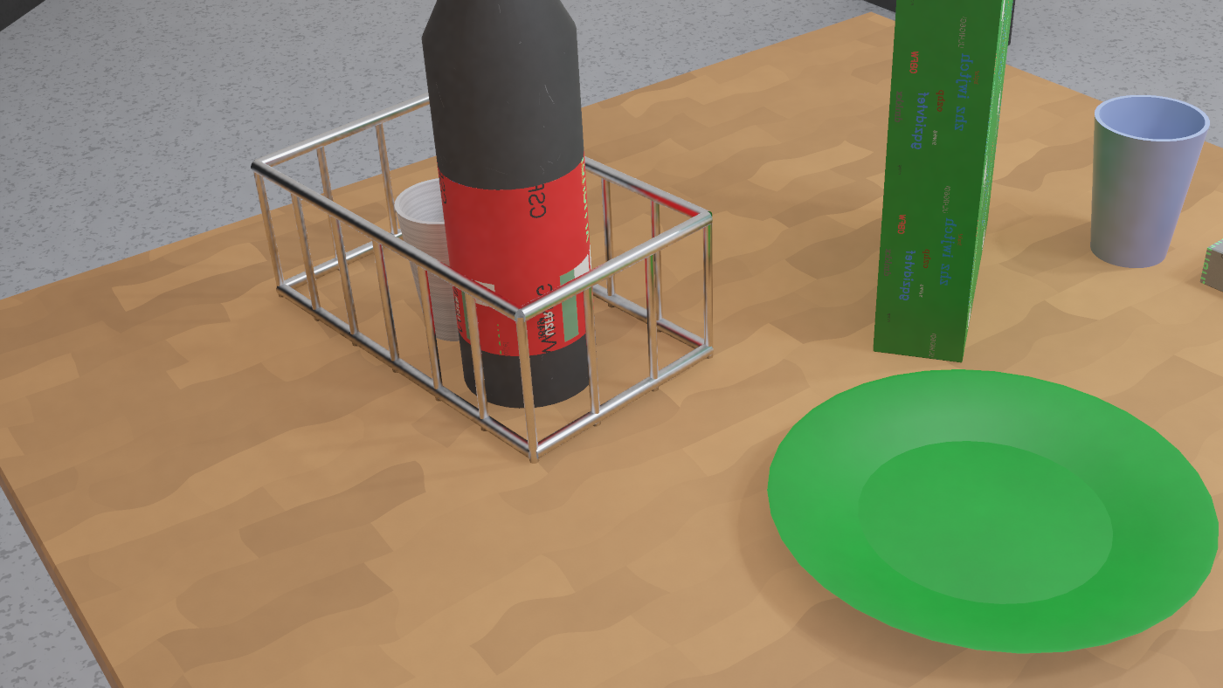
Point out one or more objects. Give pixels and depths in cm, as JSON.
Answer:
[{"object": "plate", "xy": [992, 511], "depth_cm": 79.7}]

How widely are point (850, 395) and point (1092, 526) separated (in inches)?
6.32

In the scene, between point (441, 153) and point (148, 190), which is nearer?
point (441, 153)

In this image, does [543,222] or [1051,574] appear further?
[543,222]

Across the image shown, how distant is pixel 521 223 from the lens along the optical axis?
83.1 cm

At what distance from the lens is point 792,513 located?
783 mm

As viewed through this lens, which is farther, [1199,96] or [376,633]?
[1199,96]

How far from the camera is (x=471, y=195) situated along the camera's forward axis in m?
0.826

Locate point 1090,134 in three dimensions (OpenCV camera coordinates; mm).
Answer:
(398, -174, 1189)

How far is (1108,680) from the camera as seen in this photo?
2.284 ft

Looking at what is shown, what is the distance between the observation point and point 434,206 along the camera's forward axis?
0.970m

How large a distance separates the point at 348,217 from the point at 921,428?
377mm

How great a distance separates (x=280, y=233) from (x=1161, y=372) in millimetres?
647

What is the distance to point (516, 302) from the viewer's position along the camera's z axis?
0.861m

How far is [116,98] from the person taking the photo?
3.232 meters

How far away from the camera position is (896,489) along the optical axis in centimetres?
81.6

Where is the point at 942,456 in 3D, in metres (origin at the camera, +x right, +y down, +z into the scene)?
(0.194, 0.066, 0.839)

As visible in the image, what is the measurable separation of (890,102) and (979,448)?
21.0 centimetres
